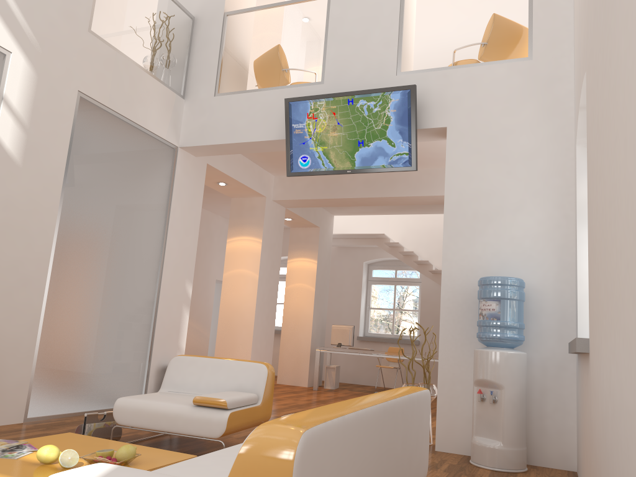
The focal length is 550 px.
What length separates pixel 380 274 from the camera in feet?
46.4

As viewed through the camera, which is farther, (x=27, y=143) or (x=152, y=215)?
(x=152, y=215)

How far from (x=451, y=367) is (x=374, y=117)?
2484 mm

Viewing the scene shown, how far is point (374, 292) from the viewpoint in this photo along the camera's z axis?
14116mm

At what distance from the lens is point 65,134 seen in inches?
197

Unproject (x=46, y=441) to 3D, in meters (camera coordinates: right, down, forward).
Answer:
(-1.62, 1.21, 3.28)

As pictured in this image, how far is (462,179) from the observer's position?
5.18 m

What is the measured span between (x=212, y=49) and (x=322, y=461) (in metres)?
6.06

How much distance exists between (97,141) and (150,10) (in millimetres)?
1771

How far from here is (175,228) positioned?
6496 millimetres

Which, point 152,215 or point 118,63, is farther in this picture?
point 152,215

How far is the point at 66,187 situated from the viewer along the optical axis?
505 cm

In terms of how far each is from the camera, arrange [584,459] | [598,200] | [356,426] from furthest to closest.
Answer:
[584,459] > [598,200] > [356,426]

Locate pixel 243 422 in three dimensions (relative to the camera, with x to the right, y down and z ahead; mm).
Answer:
(-535, 1313, 3941)

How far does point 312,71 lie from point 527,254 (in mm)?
3024

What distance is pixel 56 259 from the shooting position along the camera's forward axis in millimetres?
4947

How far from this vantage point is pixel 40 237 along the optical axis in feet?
15.6

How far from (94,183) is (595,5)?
4.46 m

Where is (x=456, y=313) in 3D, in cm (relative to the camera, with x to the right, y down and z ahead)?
(124, 67, 496)

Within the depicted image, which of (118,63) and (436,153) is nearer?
(118,63)

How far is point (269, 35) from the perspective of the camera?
21.0ft

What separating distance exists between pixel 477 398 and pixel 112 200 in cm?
394

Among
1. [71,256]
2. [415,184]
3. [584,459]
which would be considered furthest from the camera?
[415,184]
